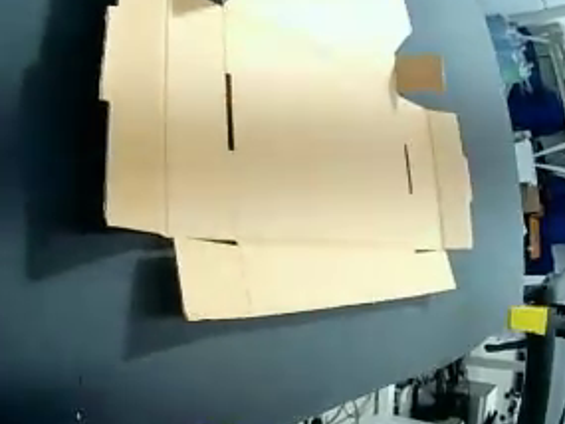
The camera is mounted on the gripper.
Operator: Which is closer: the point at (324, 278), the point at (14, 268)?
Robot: The point at (14, 268).
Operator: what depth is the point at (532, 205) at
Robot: 3666 mm.
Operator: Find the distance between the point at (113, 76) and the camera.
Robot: 141 mm.
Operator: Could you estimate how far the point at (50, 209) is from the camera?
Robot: 144 mm.
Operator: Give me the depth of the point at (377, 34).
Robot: 347 mm.
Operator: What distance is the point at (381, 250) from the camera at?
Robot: 300 mm.
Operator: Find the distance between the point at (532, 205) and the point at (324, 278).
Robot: 4231 mm.
